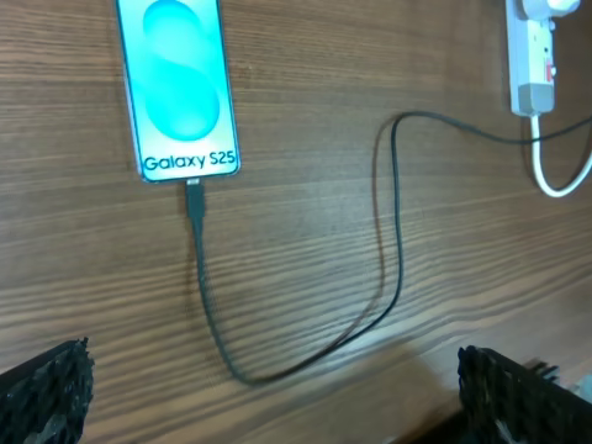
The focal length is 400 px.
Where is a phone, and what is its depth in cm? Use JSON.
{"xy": [183, 130], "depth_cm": 26.9}
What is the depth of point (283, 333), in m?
0.32
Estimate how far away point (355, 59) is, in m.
0.35
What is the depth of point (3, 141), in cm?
22.7
